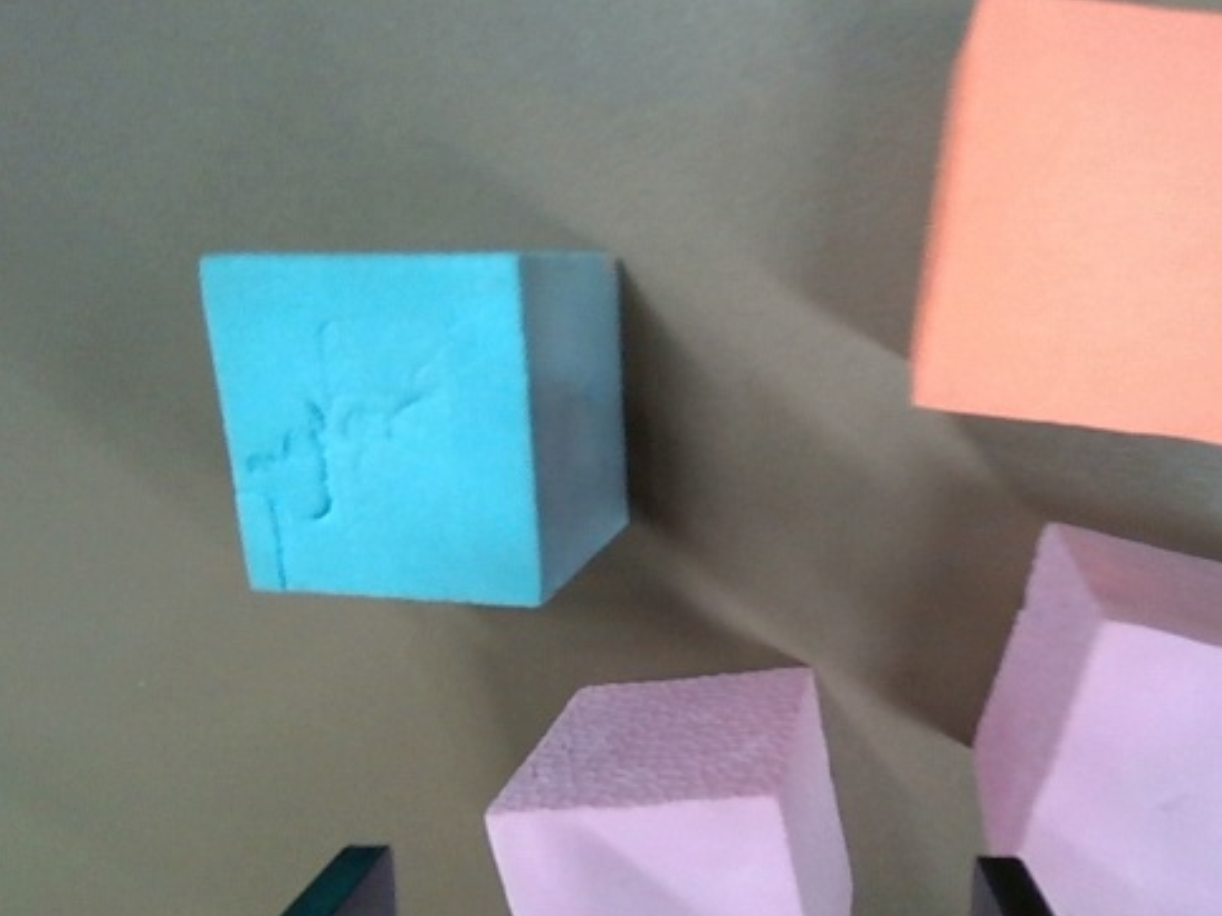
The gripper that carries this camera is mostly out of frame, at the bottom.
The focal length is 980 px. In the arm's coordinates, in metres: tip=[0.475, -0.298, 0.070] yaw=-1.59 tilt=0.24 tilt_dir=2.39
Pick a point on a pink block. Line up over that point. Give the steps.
Pink block: at (669, 846)
Spot straight below the gripper: (707, 842)
Error right in the picture ≈ -0.007 m
Error up in the picture ≈ -0.001 m
Picture right, in the arm's axes = (cos(yaw), sin(yaw)) = (cos(-1.59), sin(-1.59)) = (-0.019, -1.000)
Picture up, in the arm's axes = (-sin(yaw), cos(yaw)) = (1.000, -0.019)
Move = error right · picture right + error up · picture up = -0.007 · (-0.019, -1.000) + (-0.001) · (1.000, -0.019) = (-0.001, 0.007) m
Goal = tip + move = (0.475, -0.298) + (-0.001, 0.007) = (0.474, -0.291) m
Distance to move = √((-0.001)² + 0.007²) = 0.007 m
Lined up before moving (within 0.02 m)? 0.007 < 0.02, so yes
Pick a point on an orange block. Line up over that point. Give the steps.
Orange block: at (1170, 188)
Spot straight below the gripper: (707, 842)
Error right in the picture ≈ 0.072 m
Error up in the picture ≈ 0.113 m
Picture right, in the arm's axes = (cos(yaw), sin(yaw)) = (cos(-1.59), sin(-1.59)) = (-0.019, -1.000)
Picture up, in the arm's axes = (-sin(yaw), cos(yaw)) = (1.000, -0.019)
Move = error right · picture right + error up · picture up = 0.072 · (-0.019, -1.000) + 0.113 · (1.000, -0.019) = (0.112, -0.074) m
Goal = tip + move = (0.475, -0.298) + (0.112, -0.074) = (0.587, -0.372) m
Distance to move = √(0.112² + (-0.074)²) = 0.134 m
Lined up before moving (within 0.02 m)? 0.134 ≥ 0.02, so no
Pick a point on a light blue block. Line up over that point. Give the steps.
Light blue block: at (421, 403)
Spot straight below the gripper: (707, 842)
Error right in the picture ≈ -0.048 m
Error up in the picture ≈ 0.082 m
Picture right, in the arm's axes = (cos(yaw), sin(yaw)) = (cos(-1.59), sin(-1.59)) = (-0.019, -1.000)
Picture up, in the arm's axes = (-sin(yaw), cos(yaw)) = (1.000, -0.019)
Move = error right · picture right + error up · picture up = -0.048 · (-0.019, -1.000) + 0.082 · (1.000, -0.019) = (0.083, 0.046) m
Goal = tip + move = (0.475, -0.298) + (0.083, 0.046) = (0.558, -0.252) m
Distance to move = √(0.083² + 0.046²) = 0.095 m
Lined up before moving (within 0.02 m)? 0.095 ≥ 0.02, so no
